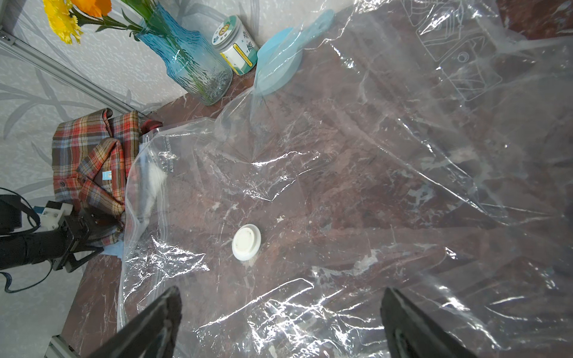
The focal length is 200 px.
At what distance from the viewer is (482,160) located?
21.2 cm

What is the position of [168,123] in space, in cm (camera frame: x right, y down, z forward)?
(-37.9, -17.6, 67.0)

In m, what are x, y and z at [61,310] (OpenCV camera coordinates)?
(-0.671, 0.372, 0.611)

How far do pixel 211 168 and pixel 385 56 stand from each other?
0.388 m

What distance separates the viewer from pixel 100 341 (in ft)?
1.548

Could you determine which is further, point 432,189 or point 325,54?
point 325,54

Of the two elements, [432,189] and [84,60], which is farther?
[84,60]

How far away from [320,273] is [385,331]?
0.582 feet

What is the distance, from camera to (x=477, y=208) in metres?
0.202

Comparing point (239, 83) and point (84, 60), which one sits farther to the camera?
point (84, 60)

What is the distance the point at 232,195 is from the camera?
1.288 feet

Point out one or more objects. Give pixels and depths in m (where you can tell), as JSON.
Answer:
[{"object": "clear vacuum bag", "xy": [341, 186]}, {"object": "plaid shirt", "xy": [89, 161], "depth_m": 0.519}]

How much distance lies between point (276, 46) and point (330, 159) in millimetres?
321

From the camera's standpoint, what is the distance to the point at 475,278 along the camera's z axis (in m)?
0.187

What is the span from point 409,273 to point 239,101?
0.452 metres

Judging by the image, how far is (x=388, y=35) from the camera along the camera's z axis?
1.067 ft

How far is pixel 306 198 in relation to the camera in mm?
308

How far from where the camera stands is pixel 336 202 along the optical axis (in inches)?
11.07
